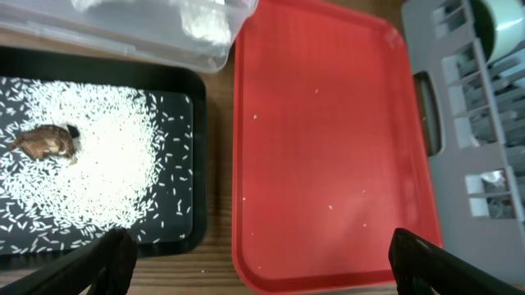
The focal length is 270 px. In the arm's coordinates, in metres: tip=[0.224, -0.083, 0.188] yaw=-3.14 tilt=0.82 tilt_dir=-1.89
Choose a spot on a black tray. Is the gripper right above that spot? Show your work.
Black tray: at (26, 64)
Where the gripper would land: (202, 235)
Error right in the image ≈ -0.176 m
Error up in the image ≈ 0.152 m
Image right, in the arm's axes = (cos(yaw), sin(yaw)) = (cos(-3.14), sin(-3.14)) = (-1.000, -0.002)
Image up, in the arm's axes = (-sin(yaw), cos(yaw)) = (0.002, -1.000)
Move = error right * image right + error up * image up = -0.176 * (-1.000, -0.002) + 0.152 * (0.002, -1.000) = (0.176, -0.152) m
New position = tip + move = (0.224, -0.083) + (0.176, -0.152) = (0.400, -0.235) m
Length of the move = sqrt(0.176^2 + (-0.152)^2) = 0.233 m
Lined up (within 0.02 m)? 0.233 >= 0.02, so no
